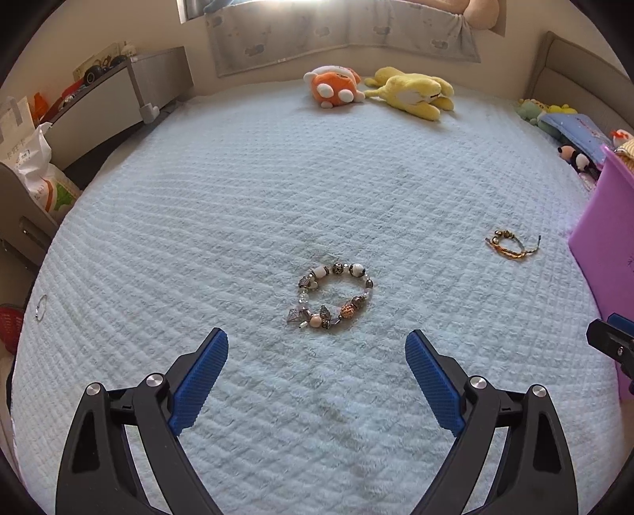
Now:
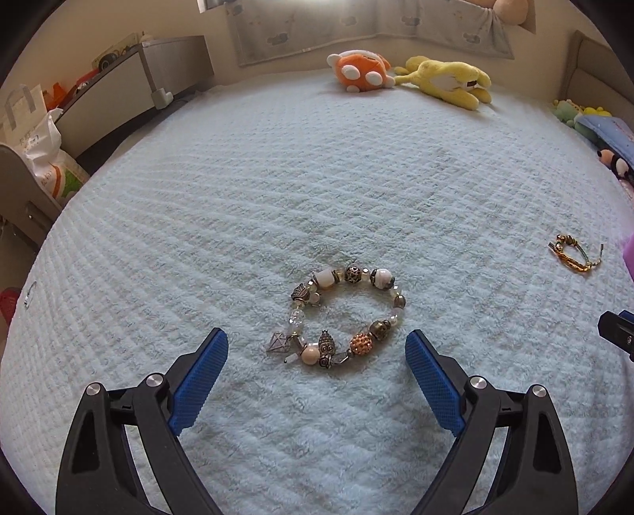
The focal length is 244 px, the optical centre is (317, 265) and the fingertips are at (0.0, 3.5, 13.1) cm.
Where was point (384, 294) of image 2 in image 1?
[359, 279]
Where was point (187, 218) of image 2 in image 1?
[204, 232]
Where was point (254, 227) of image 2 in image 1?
[263, 239]
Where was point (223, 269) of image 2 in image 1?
[245, 270]
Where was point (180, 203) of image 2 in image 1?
[193, 218]
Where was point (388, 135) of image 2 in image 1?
[358, 155]
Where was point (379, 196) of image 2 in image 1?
[352, 211]
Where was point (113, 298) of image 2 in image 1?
[148, 300]
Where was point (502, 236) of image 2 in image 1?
[446, 235]
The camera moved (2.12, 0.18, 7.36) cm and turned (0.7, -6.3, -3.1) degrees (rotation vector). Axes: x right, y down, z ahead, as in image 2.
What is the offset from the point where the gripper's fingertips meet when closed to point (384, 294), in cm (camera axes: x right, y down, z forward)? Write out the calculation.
In image 1: (359, 279)
Lens distortion: small
With the camera's turn undone = (359, 279) rotated by (-0.7, 6.3, 3.1) degrees = (386, 285)
Disparity in y = 285 - 294 = -9 px, too small to triangulate
Estimated depth ≈ 13.7 cm
Right of the camera ≈ 3.9 cm
Down from the camera ≈ 1.7 cm
From the fingertips = (right, down, depth) - fingertips = (3.9, 1.7, 13.7) - (0.0, 3.5, 13.1) = (3.9, -1.8, 0.6) cm
Would the fingertips close on that exact spot? maybe
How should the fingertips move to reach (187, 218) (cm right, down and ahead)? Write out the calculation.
In image 1: (204, 232)
Lens distortion: too large to triangulate
Estimated depth ≈ 20.1 cm
Right of the camera ≈ -12.1 cm
Down from the camera ≈ -4.3 cm
From the fingertips = (right, down, depth) - fingertips = (-12.1, -4.3, 20.1) - (0.0, 3.5, 13.1) = (-12.1, -7.8, 7.0) cm
Would the fingertips close on that exact spot? no
